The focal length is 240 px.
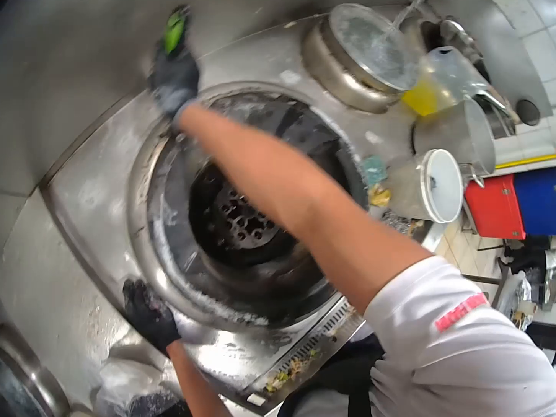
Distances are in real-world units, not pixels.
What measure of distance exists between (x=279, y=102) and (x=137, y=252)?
384 mm

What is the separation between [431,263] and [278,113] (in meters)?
0.39

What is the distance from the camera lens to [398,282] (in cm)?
14.0

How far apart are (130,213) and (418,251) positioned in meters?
0.42

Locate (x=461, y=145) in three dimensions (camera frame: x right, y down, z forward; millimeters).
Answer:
(599, -216, 583)

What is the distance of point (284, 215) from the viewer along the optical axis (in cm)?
23.6

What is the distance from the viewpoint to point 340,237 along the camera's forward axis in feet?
0.61

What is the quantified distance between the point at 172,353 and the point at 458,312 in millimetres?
515

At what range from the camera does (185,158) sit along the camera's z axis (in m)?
0.39

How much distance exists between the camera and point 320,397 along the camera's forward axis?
0.793 feet

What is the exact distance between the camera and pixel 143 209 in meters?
0.35

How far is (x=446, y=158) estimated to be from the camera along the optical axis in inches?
25.40

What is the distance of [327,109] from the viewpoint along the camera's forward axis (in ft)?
2.06

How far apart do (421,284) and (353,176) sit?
358 mm

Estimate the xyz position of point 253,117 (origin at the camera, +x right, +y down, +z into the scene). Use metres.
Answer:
(-0.049, -0.176, 0.429)

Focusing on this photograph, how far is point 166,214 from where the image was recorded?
1.187 ft

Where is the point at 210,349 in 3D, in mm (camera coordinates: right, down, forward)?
(-278, 546, 775)
